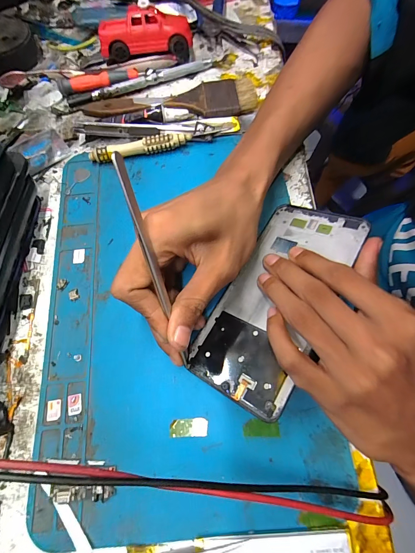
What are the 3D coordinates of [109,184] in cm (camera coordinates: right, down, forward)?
(-8.8, -8.3, 25.2)

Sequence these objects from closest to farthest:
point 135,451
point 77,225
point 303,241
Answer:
point 135,451 → point 303,241 → point 77,225

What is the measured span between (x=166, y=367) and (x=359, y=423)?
121 millimetres

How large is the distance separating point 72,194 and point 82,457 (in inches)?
8.13

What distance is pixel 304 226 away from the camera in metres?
0.217

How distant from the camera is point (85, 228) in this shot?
0.239m

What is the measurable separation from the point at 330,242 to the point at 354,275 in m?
0.046

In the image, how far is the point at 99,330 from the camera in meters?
0.207

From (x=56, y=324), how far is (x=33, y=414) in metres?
0.061

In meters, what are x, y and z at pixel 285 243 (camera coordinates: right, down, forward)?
(0.060, -0.025, 0.214)

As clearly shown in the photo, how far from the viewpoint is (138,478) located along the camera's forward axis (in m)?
0.132

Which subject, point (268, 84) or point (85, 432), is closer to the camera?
point (85, 432)

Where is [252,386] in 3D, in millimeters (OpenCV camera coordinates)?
(27, 67, 169)

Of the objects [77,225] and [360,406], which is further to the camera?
[77,225]

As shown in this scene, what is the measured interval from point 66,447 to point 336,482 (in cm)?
16.8

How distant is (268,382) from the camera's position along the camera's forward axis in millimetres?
168

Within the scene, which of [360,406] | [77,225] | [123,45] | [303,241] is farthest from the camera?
[123,45]

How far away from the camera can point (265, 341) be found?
18.1 cm

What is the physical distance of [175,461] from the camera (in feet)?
0.569

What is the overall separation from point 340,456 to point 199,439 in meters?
0.087

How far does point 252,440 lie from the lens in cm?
17.8

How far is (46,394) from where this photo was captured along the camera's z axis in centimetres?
19.2

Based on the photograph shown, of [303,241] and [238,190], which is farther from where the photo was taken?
[303,241]
